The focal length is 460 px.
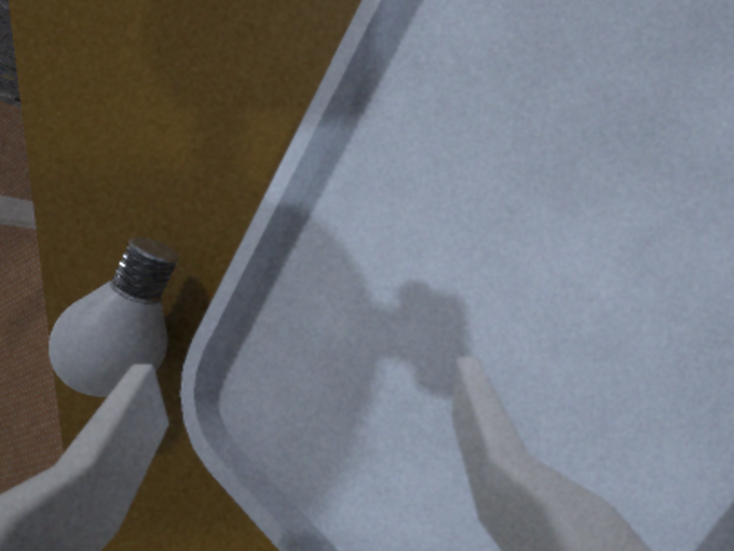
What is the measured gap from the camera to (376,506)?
0.427 feet

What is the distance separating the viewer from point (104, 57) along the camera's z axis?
0.662 feet

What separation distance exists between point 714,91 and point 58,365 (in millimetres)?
192

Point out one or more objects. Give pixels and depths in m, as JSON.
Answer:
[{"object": "bulb", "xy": [115, 323], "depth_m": 0.146}, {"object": "tray", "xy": [550, 241], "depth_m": 0.114}]

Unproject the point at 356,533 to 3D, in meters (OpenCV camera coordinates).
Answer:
(-0.003, 0.073, 0.132)

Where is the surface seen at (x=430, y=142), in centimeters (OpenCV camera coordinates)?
(1.8, -3.8, 12.9)

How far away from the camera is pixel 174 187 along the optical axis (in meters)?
0.18

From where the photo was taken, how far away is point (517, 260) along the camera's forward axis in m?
0.12

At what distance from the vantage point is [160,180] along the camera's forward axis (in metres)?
0.18

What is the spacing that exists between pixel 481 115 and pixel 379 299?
58 mm

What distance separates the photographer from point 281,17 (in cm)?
15.9

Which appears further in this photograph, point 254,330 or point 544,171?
point 254,330

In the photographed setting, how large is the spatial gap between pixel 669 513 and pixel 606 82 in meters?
0.10

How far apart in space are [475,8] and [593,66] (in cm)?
3.7

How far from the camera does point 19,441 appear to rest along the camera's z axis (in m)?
1.74

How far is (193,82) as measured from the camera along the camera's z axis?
17.6 cm
